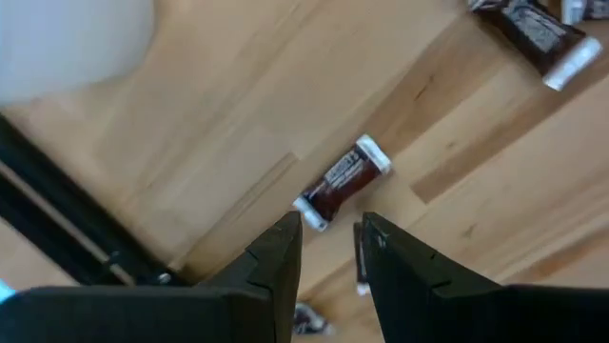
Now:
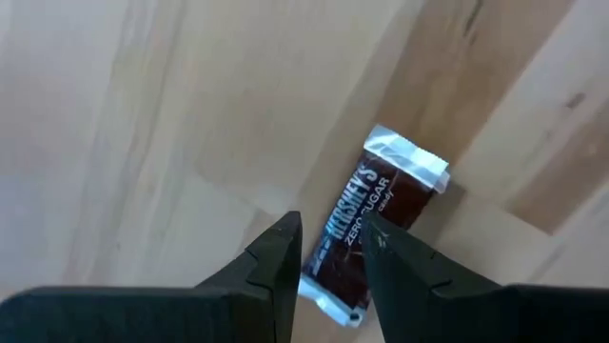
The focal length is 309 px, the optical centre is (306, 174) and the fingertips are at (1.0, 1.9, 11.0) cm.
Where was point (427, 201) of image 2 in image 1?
[377, 175]
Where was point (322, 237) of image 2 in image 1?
[321, 180]
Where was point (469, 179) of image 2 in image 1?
[397, 167]
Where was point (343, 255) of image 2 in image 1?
[329, 191]
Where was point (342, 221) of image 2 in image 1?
[334, 174]
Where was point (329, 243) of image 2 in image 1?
[324, 184]
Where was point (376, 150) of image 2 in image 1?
[361, 146]
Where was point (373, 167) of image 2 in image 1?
[358, 152]
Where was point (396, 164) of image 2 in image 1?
[369, 155]
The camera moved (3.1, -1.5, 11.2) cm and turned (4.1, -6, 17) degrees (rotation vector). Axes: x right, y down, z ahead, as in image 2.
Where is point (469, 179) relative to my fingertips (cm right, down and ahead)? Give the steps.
In image 1: (397, 167)
Lens distortion: small
Without the rotation = (397, 167) rotated by (-4.1, 6, -17) degrees = (430, 157)
Parallax in x = 430 - 469 = -39 px
Pixels from centre = 430 - 306 = 124 px
Depth = (focal length × move right - pixels from centre × move ahead) / parallax = (309 × 3.1 - 124 × 11.2) / (-39) = (957.9 - 1388.8) / (-39) = -430.9 / (-39) = 11.0 cm
Right of the camera = (x - centre x) × depth / focal length = (469 - 306) × 11.0 / 309 = 5.8 cm
Down from the camera = (y - centre y) × depth / focal length = (179 - 174) × 11.0 / 309 = 0.2 cm
From the fingertips = (right, down, depth) - fingertips = (5.8, 0.2, 11.0) - (1.0, 1.9, 11.0) = (4.8, -1.7, 0.0) cm
Would closing now pinch that exact spot? maybe
